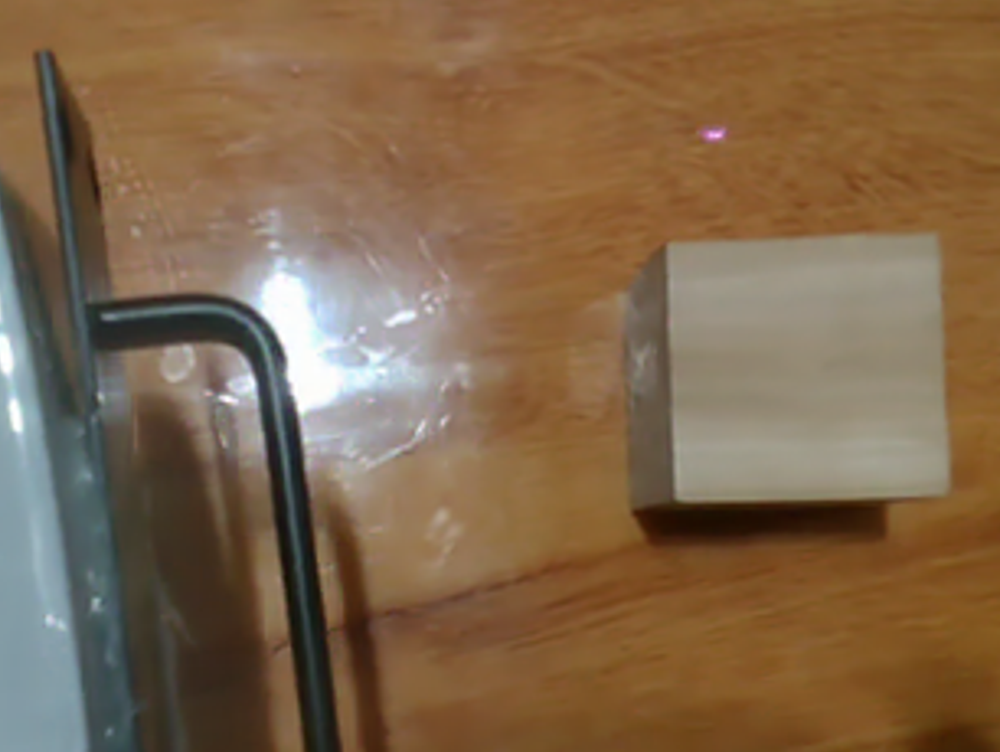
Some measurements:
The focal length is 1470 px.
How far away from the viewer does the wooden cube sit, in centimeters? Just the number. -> 32.4
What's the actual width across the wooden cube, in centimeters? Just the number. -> 7.0
